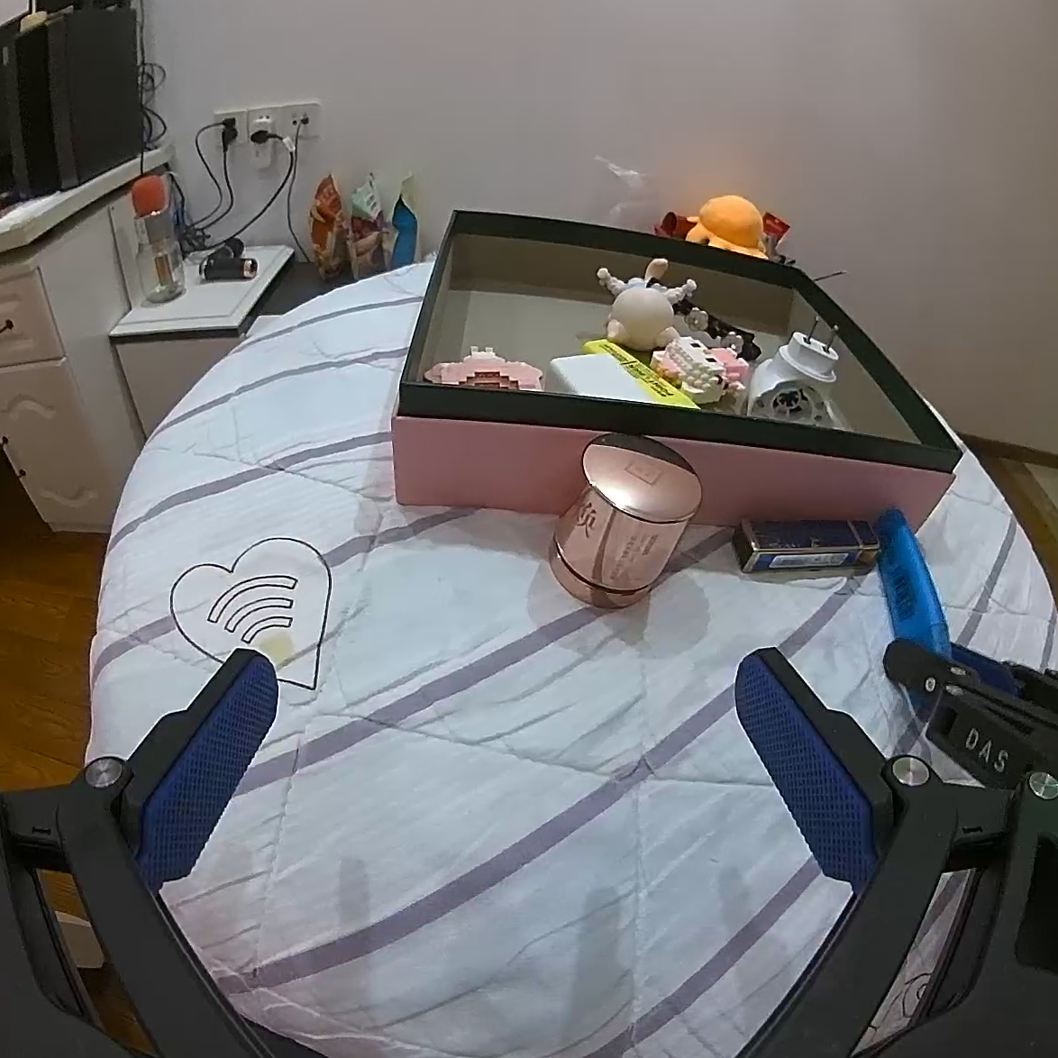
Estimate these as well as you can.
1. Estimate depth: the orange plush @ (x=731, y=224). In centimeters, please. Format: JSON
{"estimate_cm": 99.0}
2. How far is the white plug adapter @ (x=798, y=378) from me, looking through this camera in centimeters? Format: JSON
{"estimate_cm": 26.9}
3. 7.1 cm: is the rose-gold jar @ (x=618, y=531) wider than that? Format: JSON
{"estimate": false}
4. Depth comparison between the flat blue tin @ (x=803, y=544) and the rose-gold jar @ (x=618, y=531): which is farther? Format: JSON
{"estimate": "flat blue tin"}
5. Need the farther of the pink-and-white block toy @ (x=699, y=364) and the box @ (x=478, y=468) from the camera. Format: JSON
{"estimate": "pink-and-white block toy"}
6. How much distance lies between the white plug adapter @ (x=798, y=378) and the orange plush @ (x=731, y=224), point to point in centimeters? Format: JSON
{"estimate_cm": 93.0}
